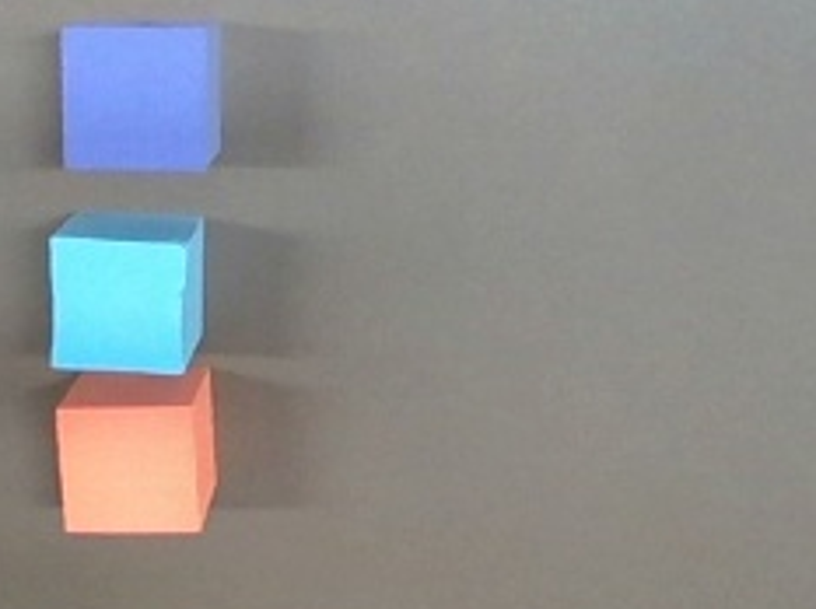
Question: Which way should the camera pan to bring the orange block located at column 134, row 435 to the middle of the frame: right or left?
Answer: Left.

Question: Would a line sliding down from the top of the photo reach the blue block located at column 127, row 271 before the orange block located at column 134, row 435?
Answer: Yes.

